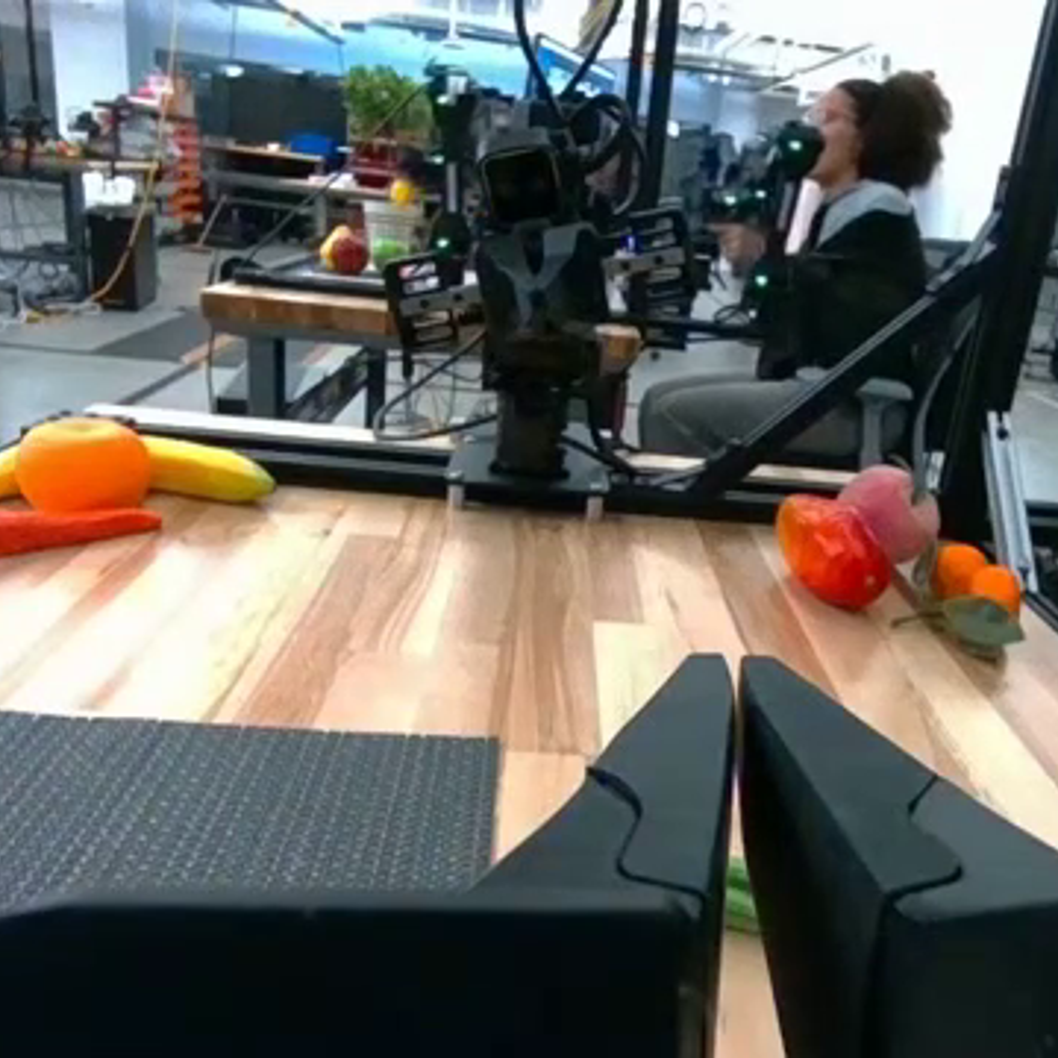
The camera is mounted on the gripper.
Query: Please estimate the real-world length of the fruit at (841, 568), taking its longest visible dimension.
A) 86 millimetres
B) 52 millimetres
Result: A)
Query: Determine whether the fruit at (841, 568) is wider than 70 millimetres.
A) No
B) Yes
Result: A)
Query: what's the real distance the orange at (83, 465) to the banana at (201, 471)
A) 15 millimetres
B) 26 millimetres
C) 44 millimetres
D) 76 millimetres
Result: D)
